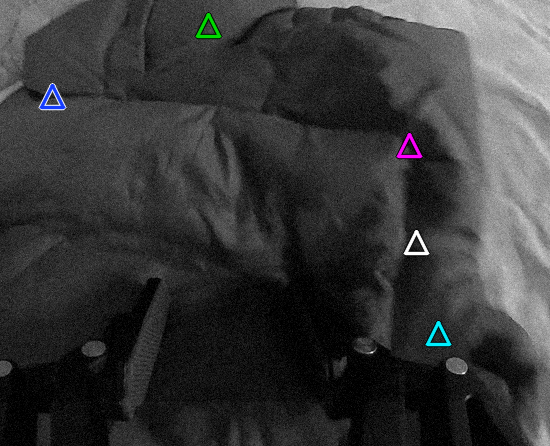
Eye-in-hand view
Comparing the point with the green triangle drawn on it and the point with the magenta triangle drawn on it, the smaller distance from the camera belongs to the point with the magenta triangle drawn on it.
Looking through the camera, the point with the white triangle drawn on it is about 0.111 m away.
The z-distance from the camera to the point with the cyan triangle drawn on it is 0.096 m.
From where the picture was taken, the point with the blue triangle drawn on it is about 0.203 m away.
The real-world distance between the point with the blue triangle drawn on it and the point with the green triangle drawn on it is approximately 0.141 m.
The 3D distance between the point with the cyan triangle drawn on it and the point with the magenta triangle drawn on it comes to 0.067 m.
